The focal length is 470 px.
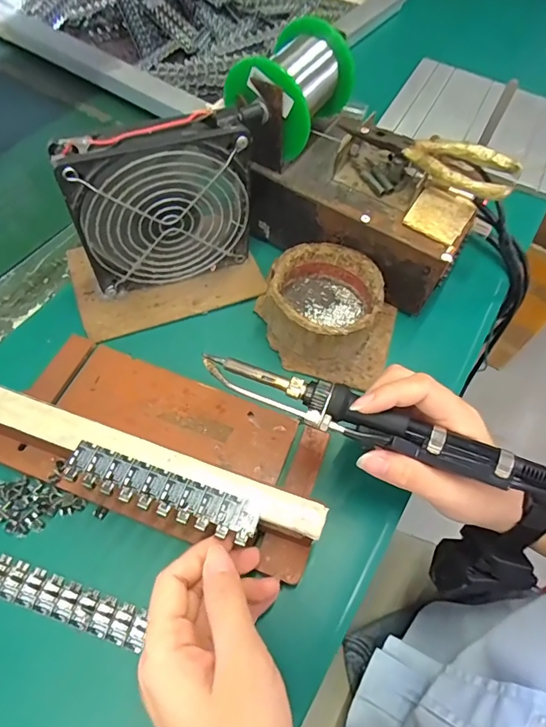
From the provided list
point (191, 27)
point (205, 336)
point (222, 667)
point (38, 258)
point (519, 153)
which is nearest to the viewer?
point (222, 667)

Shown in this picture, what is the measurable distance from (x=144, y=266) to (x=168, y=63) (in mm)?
327

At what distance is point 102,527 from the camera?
281mm

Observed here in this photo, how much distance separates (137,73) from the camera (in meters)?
0.500

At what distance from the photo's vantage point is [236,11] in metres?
0.564

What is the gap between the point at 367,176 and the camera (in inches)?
13.99

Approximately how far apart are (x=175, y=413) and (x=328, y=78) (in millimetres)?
274

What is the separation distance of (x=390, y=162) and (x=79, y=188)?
221mm

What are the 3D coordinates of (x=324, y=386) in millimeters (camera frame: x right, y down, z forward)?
(30, 13, 278)

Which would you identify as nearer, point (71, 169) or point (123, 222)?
point (71, 169)

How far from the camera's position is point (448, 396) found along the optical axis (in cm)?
26.2

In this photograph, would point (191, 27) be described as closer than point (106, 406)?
No

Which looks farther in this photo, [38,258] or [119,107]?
[119,107]

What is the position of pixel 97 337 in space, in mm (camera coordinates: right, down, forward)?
(-130, -19, 347)

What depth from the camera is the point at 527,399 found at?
1.356m

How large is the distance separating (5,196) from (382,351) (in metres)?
0.361

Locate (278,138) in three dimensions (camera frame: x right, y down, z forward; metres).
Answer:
(0.004, -0.161, 0.336)

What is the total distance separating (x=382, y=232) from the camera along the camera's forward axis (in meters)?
0.336

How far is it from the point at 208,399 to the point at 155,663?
0.528 feet

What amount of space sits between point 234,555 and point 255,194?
0.262 metres

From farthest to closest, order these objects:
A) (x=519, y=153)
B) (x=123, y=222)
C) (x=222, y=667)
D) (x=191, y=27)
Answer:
1. (x=191, y=27)
2. (x=519, y=153)
3. (x=123, y=222)
4. (x=222, y=667)

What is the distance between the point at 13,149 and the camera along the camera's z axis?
467mm

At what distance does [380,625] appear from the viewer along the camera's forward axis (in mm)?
406
